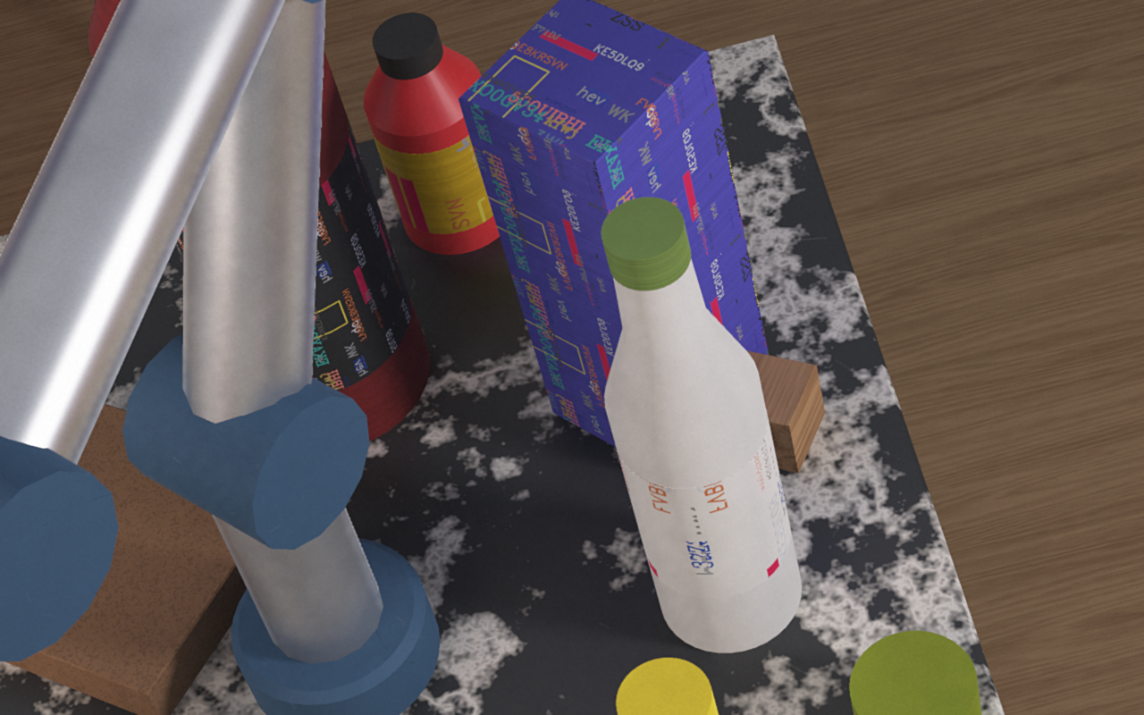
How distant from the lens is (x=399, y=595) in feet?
3.688

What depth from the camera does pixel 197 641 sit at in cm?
115.2

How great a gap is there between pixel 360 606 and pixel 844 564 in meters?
0.204

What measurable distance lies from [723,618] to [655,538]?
0.175 ft

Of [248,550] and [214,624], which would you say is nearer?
[248,550]

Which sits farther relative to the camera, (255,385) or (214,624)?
(214,624)

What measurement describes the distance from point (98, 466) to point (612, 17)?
0.324 meters

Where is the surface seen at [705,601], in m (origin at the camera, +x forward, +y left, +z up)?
(1.090, -0.054, -0.098)

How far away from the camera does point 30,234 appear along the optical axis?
0.840 m

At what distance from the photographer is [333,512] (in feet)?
3.404

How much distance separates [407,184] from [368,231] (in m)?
0.104

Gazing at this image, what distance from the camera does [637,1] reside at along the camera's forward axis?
2320mm

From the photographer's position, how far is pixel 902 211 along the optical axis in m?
2.113

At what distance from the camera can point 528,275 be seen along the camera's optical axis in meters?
1.133

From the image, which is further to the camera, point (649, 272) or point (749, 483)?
point (749, 483)

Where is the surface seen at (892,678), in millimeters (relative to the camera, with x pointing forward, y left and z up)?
(1060, -126, -126)

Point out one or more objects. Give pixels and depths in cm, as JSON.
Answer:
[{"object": "bottle", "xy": [427, 137], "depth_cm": 122.8}]

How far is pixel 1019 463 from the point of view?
6.364ft
